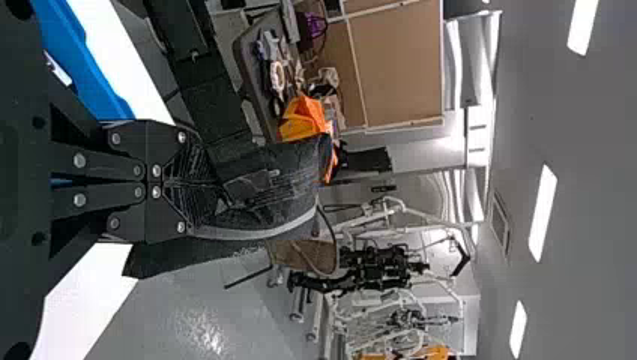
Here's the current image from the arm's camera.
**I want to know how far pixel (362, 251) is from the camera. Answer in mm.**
Maybe 3074 millimetres.

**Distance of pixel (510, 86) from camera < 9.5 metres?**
yep

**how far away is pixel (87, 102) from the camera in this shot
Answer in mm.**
The depth is 446 millimetres.

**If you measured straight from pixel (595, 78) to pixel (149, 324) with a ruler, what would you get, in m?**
Best guess: 3.541 metres.

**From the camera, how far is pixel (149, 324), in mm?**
1552 millimetres from the camera.

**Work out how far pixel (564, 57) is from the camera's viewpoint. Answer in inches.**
I'd estimate 116.3 inches.

